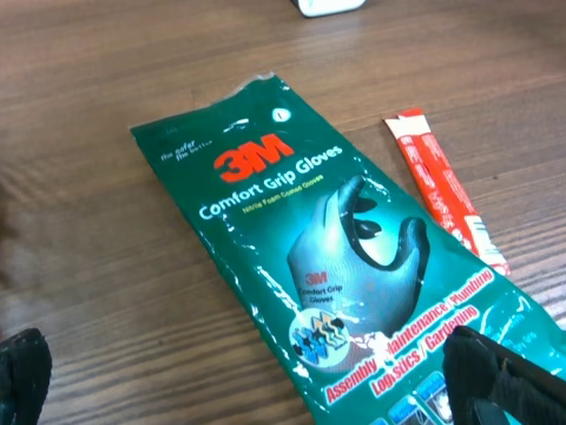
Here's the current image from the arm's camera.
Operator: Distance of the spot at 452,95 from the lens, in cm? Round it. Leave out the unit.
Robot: 36
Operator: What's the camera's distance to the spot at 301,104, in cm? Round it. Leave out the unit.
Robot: 32
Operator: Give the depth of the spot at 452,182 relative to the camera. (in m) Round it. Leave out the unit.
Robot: 0.28
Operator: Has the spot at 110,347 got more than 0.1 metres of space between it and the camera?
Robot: yes
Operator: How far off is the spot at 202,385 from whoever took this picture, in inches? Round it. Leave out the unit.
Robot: 8
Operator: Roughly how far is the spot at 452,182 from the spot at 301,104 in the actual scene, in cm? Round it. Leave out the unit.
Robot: 13
